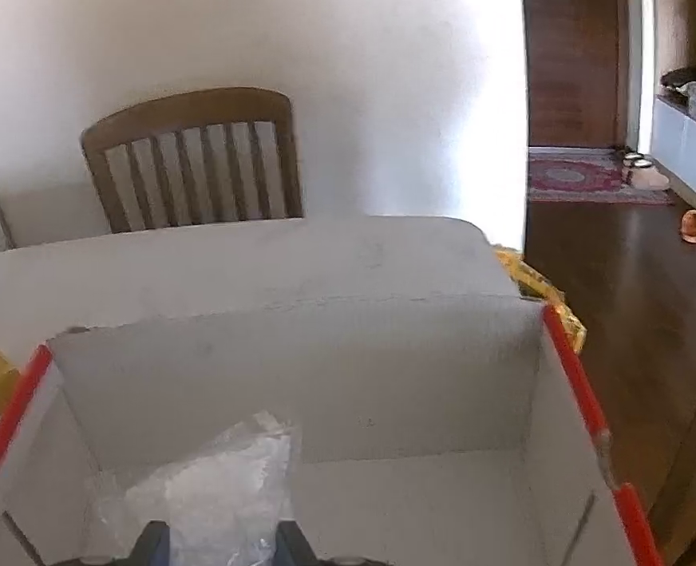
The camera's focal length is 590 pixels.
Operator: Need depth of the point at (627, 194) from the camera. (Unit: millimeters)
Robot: approximately 2511 mm
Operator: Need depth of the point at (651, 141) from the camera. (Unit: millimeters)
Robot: approximately 2683 mm
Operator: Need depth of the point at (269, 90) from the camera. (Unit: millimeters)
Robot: approximately 1165 mm
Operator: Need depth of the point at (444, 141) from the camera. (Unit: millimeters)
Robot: approximately 1315 mm
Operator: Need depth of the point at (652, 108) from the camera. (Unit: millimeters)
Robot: approximately 2609 mm
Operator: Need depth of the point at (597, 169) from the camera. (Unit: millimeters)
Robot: approximately 2700 mm
